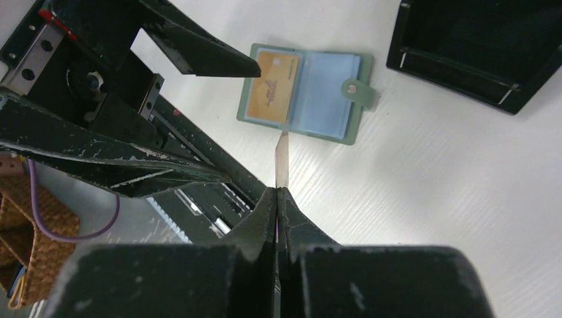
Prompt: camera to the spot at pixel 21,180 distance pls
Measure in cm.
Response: Around 68.0 centimeters

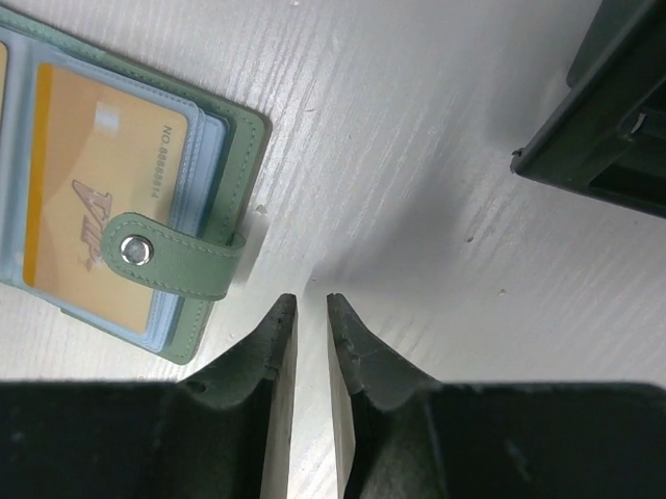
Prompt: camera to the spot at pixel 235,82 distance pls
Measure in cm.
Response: Around 14.3 centimeters

